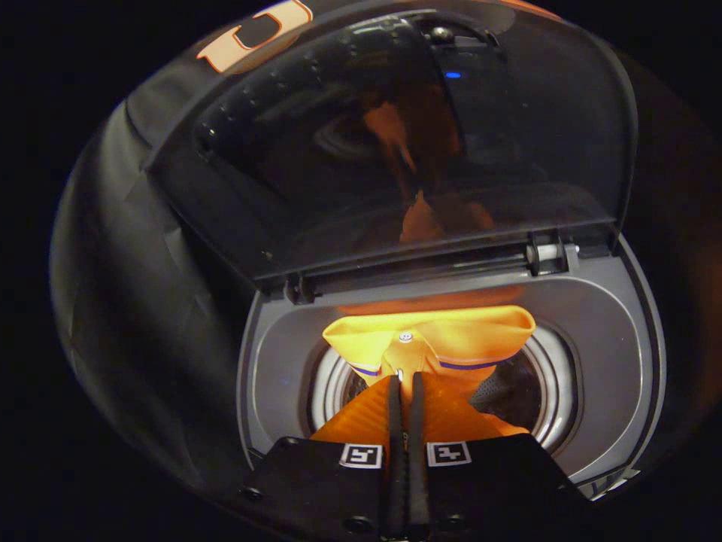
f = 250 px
How far away does the tinted lid seen at (399,143) sit from the point where this was shot? A rough figure will do. Use a full sentence.
The distance between the lens and the tinted lid seen at (399,143) is 12 centimetres.

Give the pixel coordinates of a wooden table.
I can't answer that: there isn't a wooden table in the photo.

Range to the spot at (289,324)? A rough figure will do. Use a full sentence.
The spot at (289,324) has a depth from the camera of 24 centimetres.

Does this frame include the round drum? Return a boolean.
true

